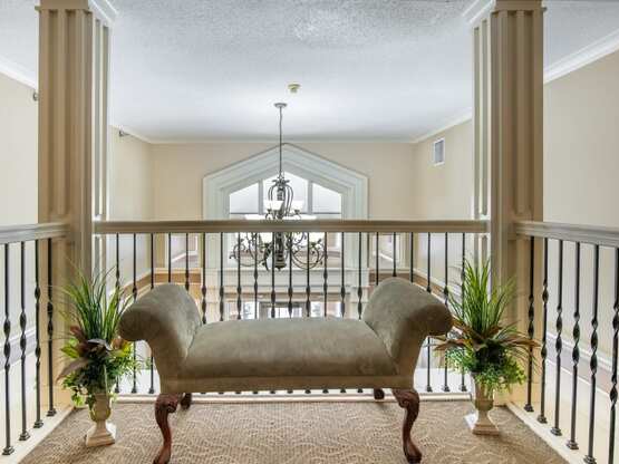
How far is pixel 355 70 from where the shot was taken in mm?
3754

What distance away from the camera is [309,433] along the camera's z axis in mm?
2017

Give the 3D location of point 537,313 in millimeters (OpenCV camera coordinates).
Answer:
(1253, 453, 2472)

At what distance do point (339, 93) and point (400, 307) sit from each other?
3132mm

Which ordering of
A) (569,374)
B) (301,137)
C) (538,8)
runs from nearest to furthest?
1. (538,8)
2. (569,374)
3. (301,137)

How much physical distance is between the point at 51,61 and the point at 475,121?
2.37m

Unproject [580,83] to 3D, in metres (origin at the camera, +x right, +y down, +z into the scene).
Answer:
(2.15, -1.18, 3.58)

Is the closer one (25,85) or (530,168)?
(530,168)

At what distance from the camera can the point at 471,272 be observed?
2093 millimetres

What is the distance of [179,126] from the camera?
19.8 feet

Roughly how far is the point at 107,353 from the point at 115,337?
132 mm

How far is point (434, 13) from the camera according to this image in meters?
2.69

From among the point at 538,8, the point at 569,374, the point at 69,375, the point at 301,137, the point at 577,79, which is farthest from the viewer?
the point at 301,137

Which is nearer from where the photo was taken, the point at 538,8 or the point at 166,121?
the point at 538,8

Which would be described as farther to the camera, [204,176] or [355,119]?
[204,176]

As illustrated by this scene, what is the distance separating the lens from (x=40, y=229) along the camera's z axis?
2028 millimetres

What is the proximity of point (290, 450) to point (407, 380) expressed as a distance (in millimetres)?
596

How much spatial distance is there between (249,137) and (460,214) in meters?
3.44

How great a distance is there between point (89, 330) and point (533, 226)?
2155mm

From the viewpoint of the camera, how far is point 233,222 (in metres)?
2.49

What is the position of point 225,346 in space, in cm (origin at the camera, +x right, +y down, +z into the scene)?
(-35, 47, 179)

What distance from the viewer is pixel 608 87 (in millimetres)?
3293

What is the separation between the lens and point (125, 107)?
16.2ft
